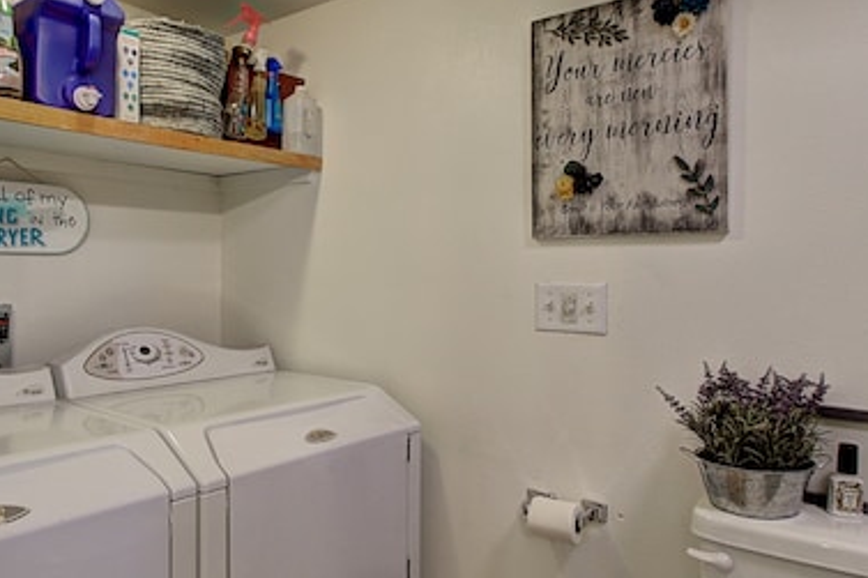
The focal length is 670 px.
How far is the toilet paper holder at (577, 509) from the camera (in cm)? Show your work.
Edge pixels: (521, 506), (607, 521)
Actual size ~ 20.4 cm
Size in the image = sqrt((607 - 521)**2 + (521 - 506)**2) = 87 px
Distance = focal length * actual size / size in the image = 670 * 20.4 / 87 = 157.1 cm
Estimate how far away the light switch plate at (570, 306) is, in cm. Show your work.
Edge pixels: (535, 310), (607, 310)
Actual size ~ 17.3 cm
Size in the image = 607 - 535 = 72 px
Distance = focal length * actual size / size in the image = 670 * 17.3 / 72 = 161.0 cm
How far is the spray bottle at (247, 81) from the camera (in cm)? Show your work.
Edge pixels: (245, 3), (244, 142)
Actual size ~ 38.7 cm
Size in the image = sqrt((245 - 244)**2 + (142 - 3)**2) = 139 px
Distance = focal length * actual size / size in the image = 670 * 38.7 / 139 = 186.5 cm
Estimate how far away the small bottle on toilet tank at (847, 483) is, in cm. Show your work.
Edge pixels: (845, 442), (845, 516)
Actual size ~ 13.4 cm
Size in the image = 516 - 442 = 74 px
Distance = focal length * actual size / size in the image = 670 * 13.4 / 74 = 121.3 cm
